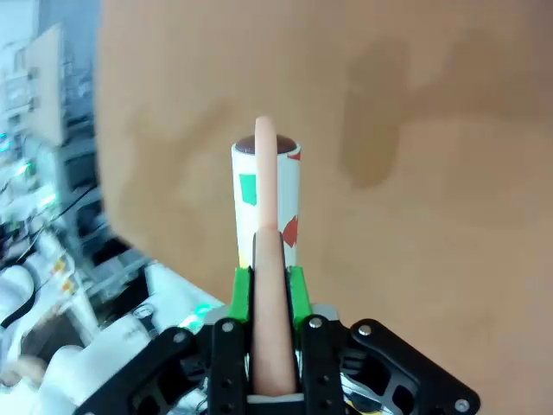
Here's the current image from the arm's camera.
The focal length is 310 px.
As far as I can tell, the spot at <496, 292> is 26.5 centimeters from the camera.
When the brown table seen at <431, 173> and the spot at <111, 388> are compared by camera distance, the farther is the brown table seen at <431, 173>.
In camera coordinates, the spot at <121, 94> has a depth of 51.3 centimeters.
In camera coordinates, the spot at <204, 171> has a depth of 44.7 centimeters.
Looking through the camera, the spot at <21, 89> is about 138.0 centimeters away.
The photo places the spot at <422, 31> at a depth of 22.6 centimeters.
